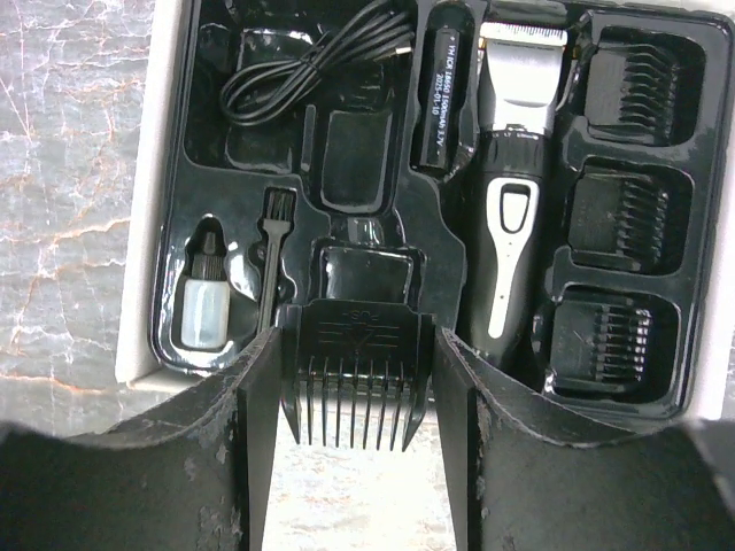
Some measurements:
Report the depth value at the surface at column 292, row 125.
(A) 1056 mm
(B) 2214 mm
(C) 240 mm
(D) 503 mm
C
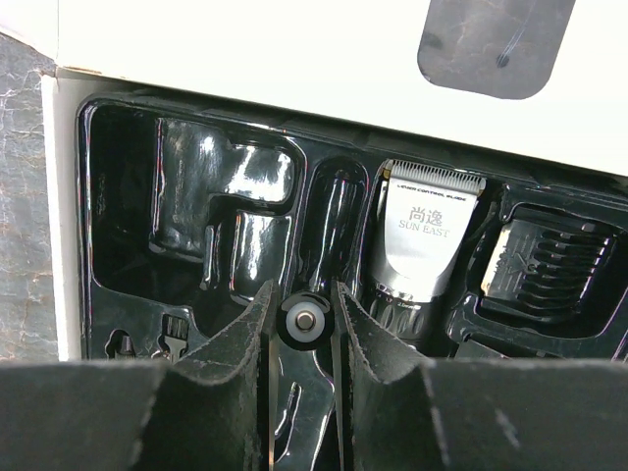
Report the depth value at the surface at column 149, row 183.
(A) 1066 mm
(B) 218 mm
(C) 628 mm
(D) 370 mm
B
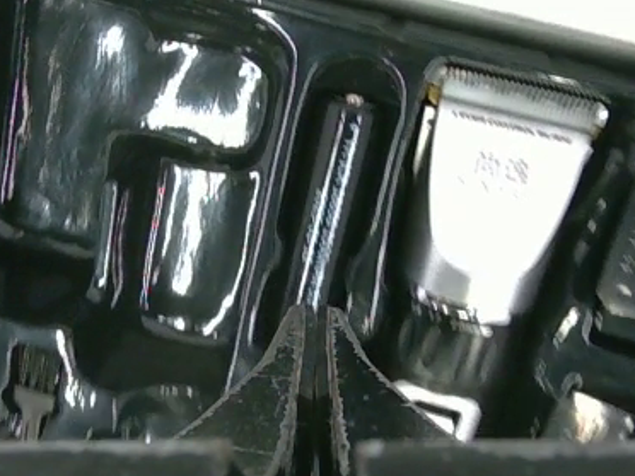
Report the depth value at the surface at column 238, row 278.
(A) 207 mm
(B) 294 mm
A
